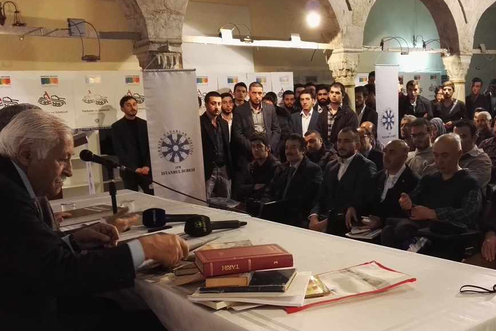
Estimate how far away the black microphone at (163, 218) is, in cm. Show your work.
Edges: (142, 219), (198, 215)
Actual size across the view: about 28.9 cm
Apparent size = sqrt((198 - 142)^2 + (219 - 215)^2) = 56 px
Focal length: about 510 px
Distance from the camera = focal length * actual size / apparent size = 510 * 28.9 / 56 = 263.2 cm
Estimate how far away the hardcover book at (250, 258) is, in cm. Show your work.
Edges: (195, 264), (292, 256)
Actual size across the view: about 27.3 cm
Apparent size = sqrt((292 - 195)^2 + (264 - 256)^2) = 97 px
Distance from the camera = focal length * actual size / apparent size = 510 * 27.3 / 97 = 143.5 cm
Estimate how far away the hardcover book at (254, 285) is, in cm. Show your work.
Edges: (205, 282), (291, 281)
Actual size across the view: about 24.3 cm
Apparent size = sqrt((291 - 205)^2 + (282 - 281)^2) = 86 px
Distance from the camera = focal length * actual size / apparent size = 510 * 24.3 / 86 = 144.1 cm
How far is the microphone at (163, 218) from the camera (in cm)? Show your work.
Edges: (142, 214), (198, 214)
Actual size across the view: about 28.8 cm
Apparent size = 198 - 142 = 56 px
Distance from the camera = focal length * actual size / apparent size = 510 * 28.8 / 56 = 262.3 cm
